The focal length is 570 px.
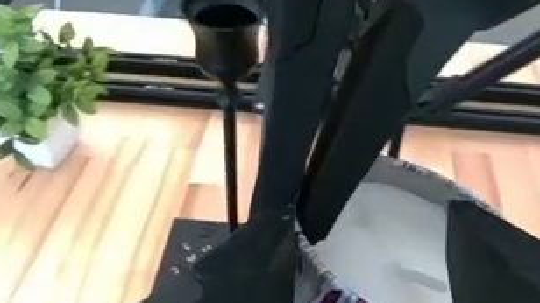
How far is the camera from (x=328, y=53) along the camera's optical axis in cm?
10.1

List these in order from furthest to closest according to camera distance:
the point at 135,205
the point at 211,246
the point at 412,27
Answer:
1. the point at 135,205
2. the point at 211,246
3. the point at 412,27

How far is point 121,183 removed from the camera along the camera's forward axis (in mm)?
595

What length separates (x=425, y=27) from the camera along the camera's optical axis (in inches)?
3.86

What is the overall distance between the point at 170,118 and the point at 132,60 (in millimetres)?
106

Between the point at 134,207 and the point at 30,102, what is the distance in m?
0.137

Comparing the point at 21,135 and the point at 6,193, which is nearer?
the point at 21,135

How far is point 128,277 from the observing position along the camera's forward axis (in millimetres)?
517

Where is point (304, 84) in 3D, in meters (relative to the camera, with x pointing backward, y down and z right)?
(-0.104, -0.012, 0.006)

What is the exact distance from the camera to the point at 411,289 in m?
0.120

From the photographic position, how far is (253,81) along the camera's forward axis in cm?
69.6

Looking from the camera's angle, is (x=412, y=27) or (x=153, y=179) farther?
(x=153, y=179)

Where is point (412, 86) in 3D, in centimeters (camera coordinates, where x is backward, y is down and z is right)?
(-10.0, -1.2, 2.6)

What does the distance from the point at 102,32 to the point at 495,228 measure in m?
0.750

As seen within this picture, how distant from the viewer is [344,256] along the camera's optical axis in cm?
12.0

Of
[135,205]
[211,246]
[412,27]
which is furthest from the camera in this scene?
[135,205]

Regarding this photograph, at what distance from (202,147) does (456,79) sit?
0.959 ft

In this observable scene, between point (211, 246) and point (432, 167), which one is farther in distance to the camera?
point (432, 167)

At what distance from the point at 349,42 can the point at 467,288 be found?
0.157 feet

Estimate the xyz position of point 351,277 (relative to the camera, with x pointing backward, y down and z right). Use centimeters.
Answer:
(-11.8, 2.6, 1.7)

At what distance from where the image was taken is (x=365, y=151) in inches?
4.07

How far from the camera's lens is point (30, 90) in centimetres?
50.8

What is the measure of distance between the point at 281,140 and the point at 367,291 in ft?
0.121
